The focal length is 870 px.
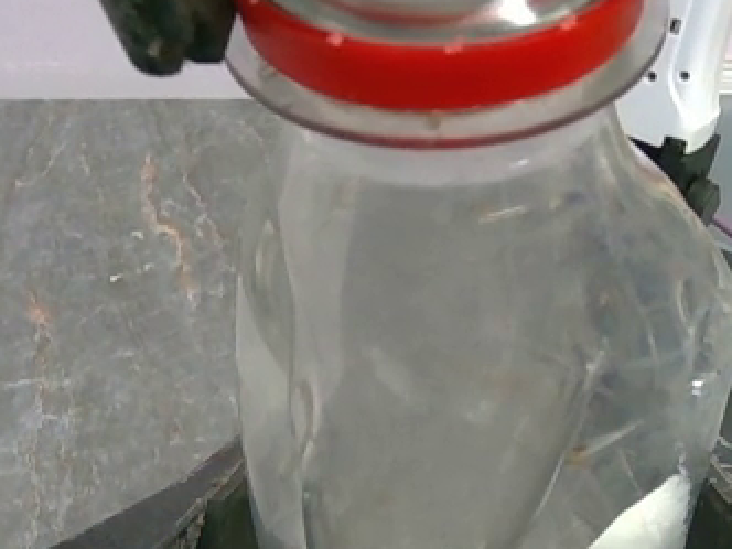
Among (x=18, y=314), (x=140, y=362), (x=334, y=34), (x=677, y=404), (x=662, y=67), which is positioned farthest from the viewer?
(x=18, y=314)

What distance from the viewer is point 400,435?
0.083m

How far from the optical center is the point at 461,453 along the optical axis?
0.269 feet

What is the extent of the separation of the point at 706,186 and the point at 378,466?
1.505 ft

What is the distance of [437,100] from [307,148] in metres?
0.018

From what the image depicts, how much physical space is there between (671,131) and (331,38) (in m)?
0.439

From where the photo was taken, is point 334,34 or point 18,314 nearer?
point 334,34

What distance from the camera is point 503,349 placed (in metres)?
0.079

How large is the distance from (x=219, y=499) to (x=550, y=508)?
4.2 centimetres

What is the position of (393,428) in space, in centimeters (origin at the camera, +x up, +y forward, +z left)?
(-1.5, 8.3, -0.3)

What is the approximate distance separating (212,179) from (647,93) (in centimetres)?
38.3

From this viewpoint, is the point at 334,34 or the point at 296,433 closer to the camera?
the point at 334,34

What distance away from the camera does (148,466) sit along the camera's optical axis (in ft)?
1.753

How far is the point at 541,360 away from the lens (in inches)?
3.15

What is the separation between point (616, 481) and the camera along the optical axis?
0.286ft

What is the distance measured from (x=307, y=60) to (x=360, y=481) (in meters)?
0.041

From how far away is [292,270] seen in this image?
0.086 meters

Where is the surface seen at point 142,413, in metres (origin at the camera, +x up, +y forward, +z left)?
(-0.088, 0.564, 0.139)

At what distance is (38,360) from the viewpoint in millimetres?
603

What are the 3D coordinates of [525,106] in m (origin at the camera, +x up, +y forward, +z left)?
(0.013, 0.069, -0.013)

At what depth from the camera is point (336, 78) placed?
66 millimetres

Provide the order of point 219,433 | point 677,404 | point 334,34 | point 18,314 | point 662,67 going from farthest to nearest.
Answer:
point 18,314
point 219,433
point 662,67
point 677,404
point 334,34

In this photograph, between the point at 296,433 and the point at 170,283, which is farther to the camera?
the point at 170,283
